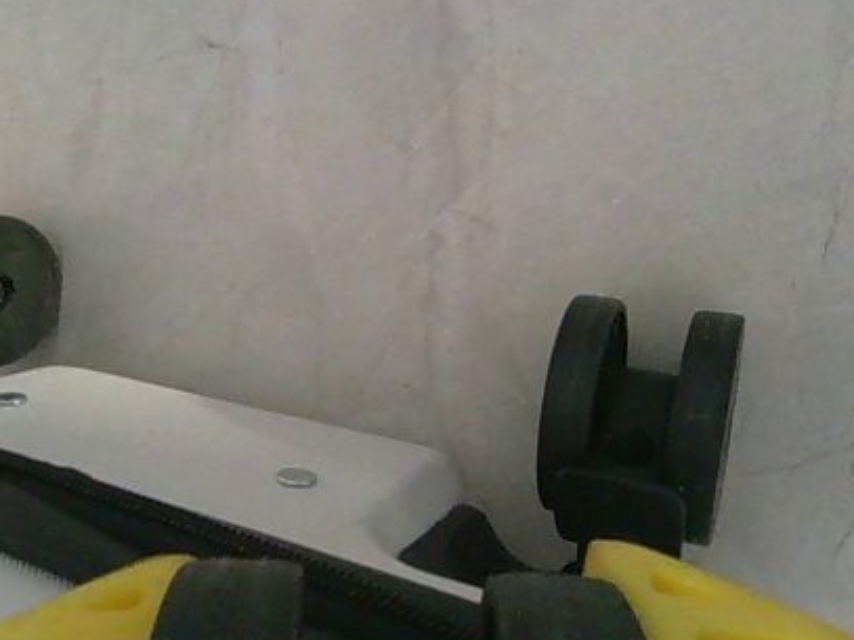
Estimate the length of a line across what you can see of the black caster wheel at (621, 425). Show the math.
Actual span ≈ 4.1 cm
Opposite edges: (542, 415), (730, 440)
Span in the image = √((730 - 542)² + (440 - 415)²) = 190 px
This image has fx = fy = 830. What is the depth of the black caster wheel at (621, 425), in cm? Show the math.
Distance = focal length · actual span / span in the image = 830 · 4.1 / 190 = 17.9 cm
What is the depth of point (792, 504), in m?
0.222
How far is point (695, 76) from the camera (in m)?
0.225
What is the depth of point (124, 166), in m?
0.311
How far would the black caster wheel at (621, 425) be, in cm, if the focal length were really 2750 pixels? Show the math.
Distance = focal length · actual span / span in the image = 2750 · 4.1 / 190 = 59.3 cm
